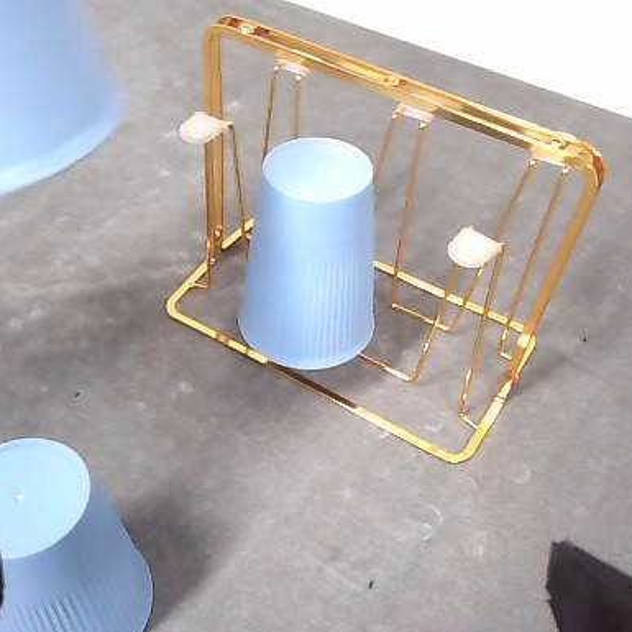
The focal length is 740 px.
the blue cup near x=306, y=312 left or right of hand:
right
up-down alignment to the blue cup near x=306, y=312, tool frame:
1.3in down
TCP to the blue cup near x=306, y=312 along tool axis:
11.3in
